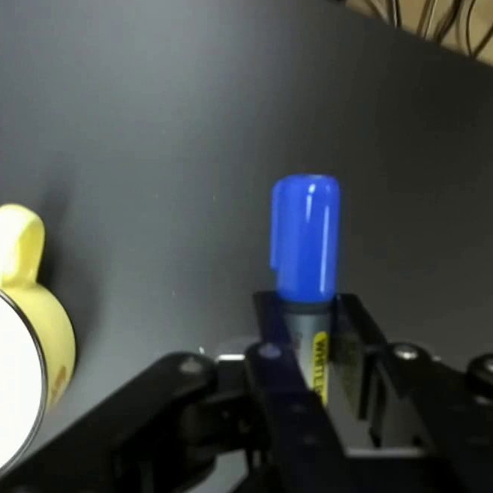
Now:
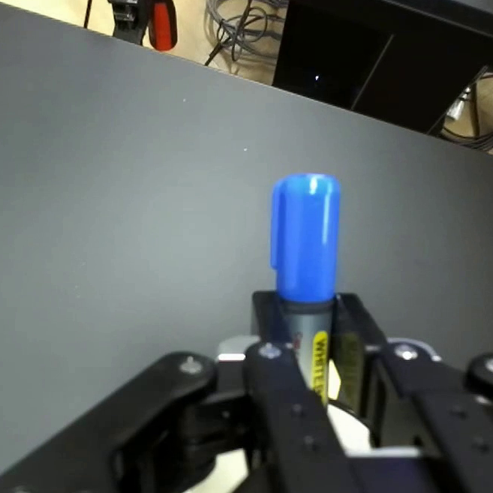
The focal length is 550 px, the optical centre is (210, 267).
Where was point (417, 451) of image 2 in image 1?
on the gripper
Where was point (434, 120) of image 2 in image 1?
out of view
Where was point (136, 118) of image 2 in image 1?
out of view
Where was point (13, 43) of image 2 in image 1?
out of view
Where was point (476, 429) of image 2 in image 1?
on the gripper
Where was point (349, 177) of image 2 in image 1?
[128, 24]
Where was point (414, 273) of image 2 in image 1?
[185, 139]
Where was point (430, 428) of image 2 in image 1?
on the gripper
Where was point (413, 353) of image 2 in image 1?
on the gripper
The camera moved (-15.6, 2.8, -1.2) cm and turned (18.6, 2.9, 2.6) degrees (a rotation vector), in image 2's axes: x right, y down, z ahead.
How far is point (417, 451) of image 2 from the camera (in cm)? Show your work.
Same point in image 1: it moves with the camera, so can't triangulate
Estimated depth ≈ 9.9 cm
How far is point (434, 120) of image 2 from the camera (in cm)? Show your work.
Same point in image 1: out of view, so can't triangulate
Estimated depth ≈ 47.6 cm
